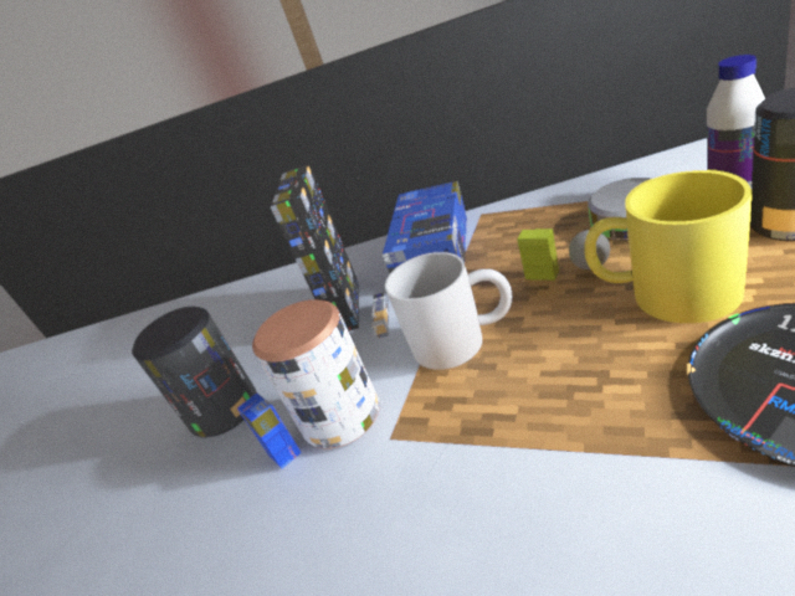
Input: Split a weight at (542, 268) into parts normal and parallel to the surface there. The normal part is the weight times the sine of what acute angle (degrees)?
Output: 0
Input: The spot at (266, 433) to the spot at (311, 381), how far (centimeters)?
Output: 6.6
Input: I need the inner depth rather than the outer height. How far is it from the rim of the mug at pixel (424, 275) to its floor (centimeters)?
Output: 8.0
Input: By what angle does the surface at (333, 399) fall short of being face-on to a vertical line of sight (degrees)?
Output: 90
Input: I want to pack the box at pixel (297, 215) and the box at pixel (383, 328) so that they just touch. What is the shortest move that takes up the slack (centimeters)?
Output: 2.1
